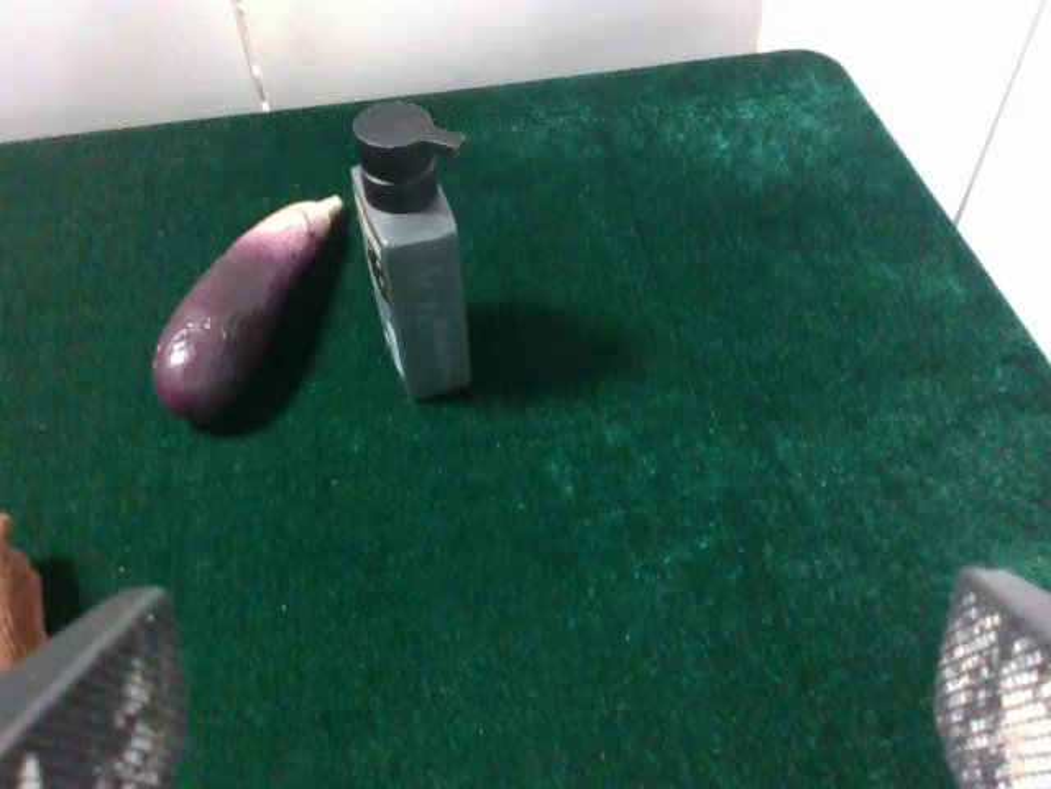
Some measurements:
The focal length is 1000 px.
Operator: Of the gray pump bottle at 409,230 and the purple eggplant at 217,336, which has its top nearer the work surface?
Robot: purple eggplant
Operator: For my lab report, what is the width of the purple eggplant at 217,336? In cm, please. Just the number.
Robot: 4.1
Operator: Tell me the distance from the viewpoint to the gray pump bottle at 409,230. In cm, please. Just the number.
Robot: 42.0
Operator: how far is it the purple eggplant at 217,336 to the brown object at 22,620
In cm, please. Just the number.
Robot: 14.6
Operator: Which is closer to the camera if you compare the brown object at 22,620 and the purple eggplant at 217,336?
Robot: brown object
